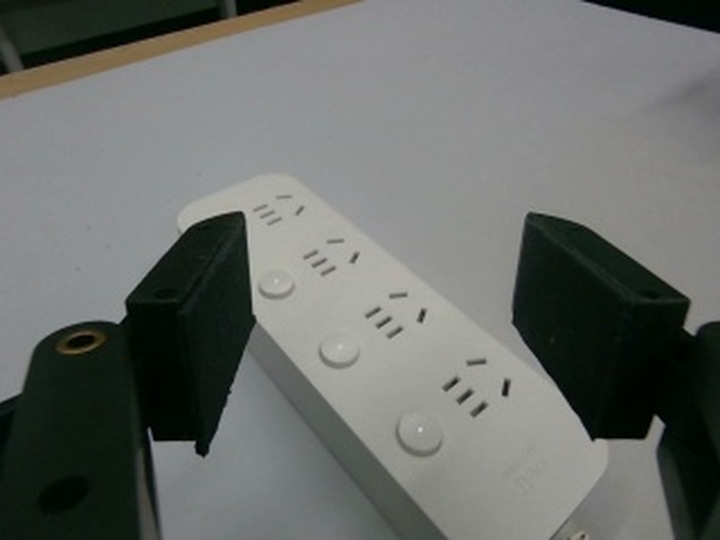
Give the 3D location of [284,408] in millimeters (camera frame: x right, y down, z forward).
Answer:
(-31, 57, 200)

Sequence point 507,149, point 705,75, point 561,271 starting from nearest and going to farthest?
point 561,271 → point 507,149 → point 705,75

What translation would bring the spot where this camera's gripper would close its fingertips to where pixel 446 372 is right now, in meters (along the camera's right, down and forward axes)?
(0.024, 0.035, 0.066)

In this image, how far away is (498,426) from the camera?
0.164 m

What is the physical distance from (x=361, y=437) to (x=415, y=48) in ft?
1.427

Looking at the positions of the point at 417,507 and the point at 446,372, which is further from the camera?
the point at 446,372

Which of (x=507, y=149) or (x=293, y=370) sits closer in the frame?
(x=293, y=370)

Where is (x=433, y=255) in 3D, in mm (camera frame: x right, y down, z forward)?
(40, -8, 268)

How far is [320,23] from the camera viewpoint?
534mm

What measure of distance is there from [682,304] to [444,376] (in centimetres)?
10.8

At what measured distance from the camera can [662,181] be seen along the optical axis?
0.328 meters

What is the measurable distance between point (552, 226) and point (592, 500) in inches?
5.00

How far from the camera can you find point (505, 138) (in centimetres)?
36.4

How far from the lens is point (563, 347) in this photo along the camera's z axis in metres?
0.093

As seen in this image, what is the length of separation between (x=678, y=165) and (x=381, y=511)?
12.48 inches

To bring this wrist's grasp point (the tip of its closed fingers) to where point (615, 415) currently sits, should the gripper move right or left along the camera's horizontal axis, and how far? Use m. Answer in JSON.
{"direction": "right", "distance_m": 0.035}

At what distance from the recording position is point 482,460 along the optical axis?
15.5cm

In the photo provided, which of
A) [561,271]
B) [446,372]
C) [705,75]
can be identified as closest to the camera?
[561,271]

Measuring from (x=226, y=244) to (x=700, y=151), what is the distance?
1.268 feet

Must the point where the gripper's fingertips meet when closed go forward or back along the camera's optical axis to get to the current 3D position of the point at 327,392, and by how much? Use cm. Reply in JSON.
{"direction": "forward", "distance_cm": 5.9}

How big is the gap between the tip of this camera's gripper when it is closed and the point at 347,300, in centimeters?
9.1

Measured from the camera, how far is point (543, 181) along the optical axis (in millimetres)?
324

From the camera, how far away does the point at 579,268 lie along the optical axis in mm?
88

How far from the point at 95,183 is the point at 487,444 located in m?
0.281

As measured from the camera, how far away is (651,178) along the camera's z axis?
329 mm

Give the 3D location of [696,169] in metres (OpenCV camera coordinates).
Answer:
(0.233, -0.069, 0.340)

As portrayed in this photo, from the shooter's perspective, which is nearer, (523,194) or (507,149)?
(523,194)
